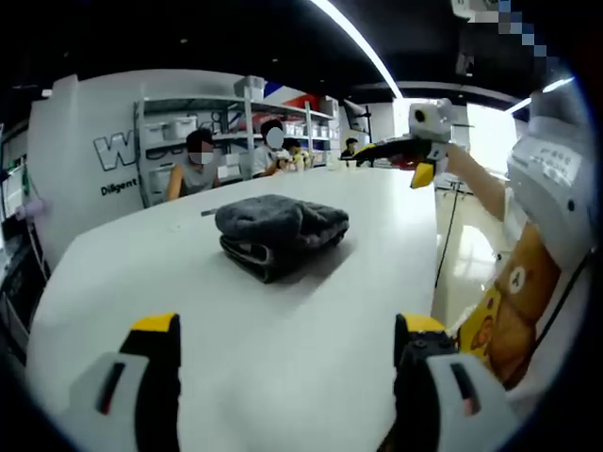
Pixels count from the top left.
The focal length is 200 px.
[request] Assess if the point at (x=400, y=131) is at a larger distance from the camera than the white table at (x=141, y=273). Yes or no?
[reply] yes
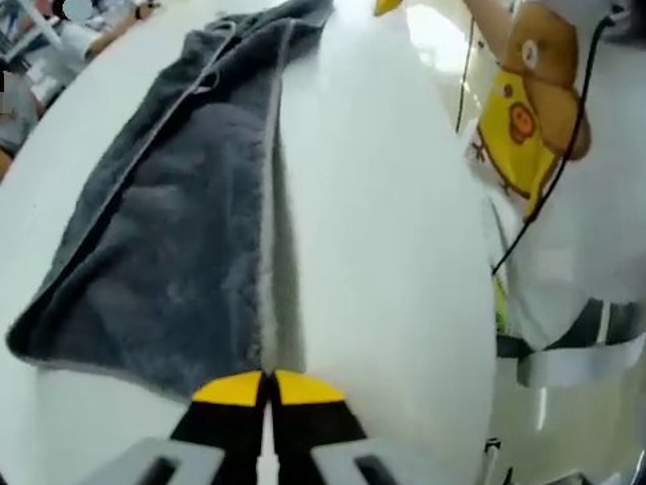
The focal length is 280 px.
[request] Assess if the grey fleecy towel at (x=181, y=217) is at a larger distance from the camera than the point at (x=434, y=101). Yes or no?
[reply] no
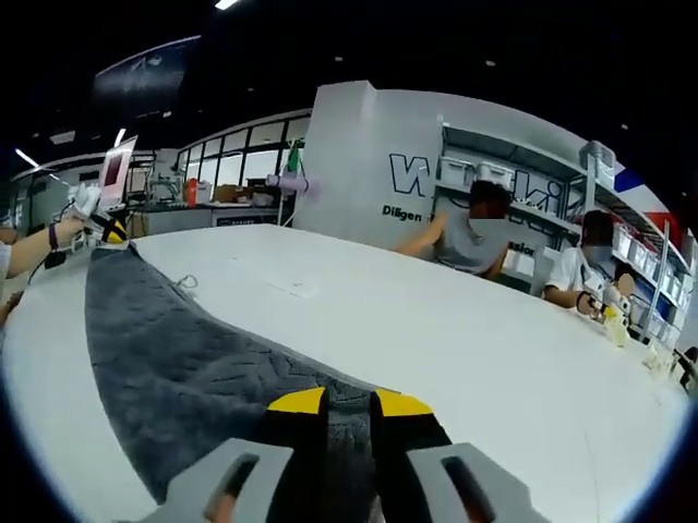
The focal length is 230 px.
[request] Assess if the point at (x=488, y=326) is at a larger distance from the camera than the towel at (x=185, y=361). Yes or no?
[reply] yes
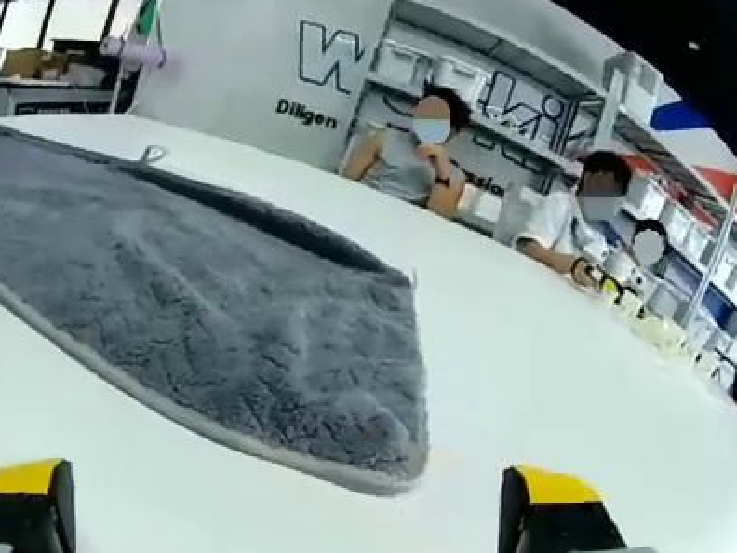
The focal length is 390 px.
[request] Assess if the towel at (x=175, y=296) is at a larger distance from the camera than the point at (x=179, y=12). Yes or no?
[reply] no
